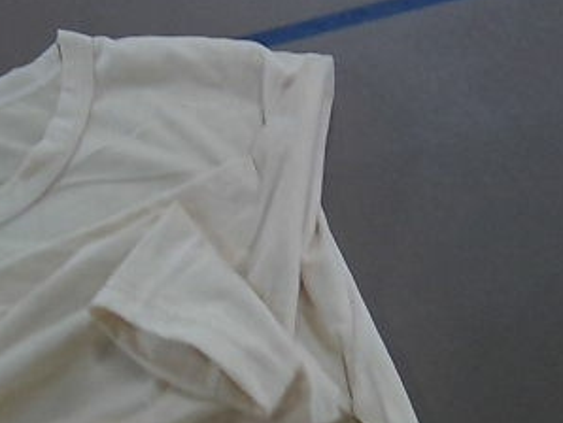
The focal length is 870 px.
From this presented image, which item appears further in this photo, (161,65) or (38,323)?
(161,65)

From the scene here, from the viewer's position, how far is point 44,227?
414 millimetres

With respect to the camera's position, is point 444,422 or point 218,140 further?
point 218,140

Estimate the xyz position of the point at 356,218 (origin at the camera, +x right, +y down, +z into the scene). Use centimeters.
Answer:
(3.4, 0.3, 40.7)

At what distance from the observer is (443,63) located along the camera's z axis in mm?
434

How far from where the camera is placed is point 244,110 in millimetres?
432

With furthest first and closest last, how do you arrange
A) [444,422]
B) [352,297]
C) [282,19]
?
[282,19]
[352,297]
[444,422]

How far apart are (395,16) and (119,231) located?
0.175 m

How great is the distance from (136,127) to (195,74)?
39 millimetres

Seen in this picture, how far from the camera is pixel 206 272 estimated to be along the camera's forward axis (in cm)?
39.8

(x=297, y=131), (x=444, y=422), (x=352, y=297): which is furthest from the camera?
(x=297, y=131)

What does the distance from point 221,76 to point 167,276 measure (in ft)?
0.349

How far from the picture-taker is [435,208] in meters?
0.405

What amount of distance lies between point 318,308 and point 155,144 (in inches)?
4.53

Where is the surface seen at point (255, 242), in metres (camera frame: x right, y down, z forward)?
(-0.012, 0.014, 0.403)

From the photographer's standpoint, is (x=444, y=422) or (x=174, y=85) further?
(x=174, y=85)

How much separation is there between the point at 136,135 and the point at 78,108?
0.112ft

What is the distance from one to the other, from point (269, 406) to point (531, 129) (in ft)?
0.583

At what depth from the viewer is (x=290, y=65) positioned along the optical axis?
0.435m

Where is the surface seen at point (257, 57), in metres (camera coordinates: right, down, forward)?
(-0.012, -0.076, 0.439)

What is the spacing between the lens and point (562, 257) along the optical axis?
38.9cm

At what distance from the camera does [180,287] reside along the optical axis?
0.394 meters

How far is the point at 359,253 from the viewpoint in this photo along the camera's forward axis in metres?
0.400
